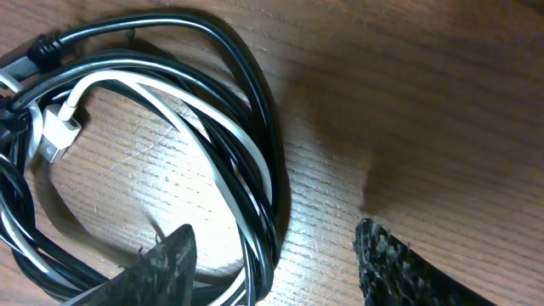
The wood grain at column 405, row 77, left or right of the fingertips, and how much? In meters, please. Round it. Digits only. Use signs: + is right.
0.04

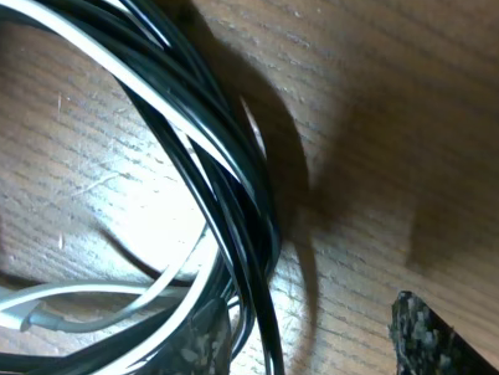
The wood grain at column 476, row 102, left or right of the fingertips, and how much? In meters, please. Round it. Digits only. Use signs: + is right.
0.04

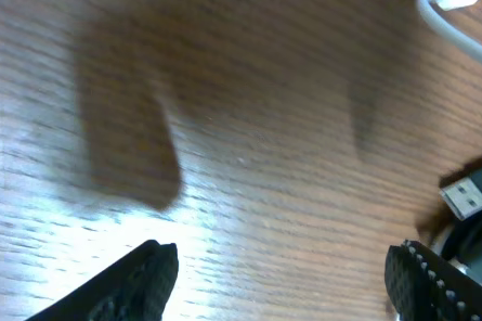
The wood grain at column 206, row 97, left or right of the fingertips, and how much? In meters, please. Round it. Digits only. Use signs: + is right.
-0.02

